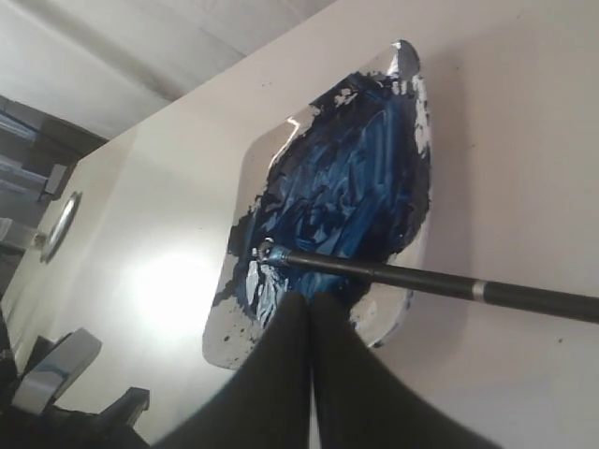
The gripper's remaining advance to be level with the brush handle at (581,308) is 1.2 in.
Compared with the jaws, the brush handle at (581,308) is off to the right.
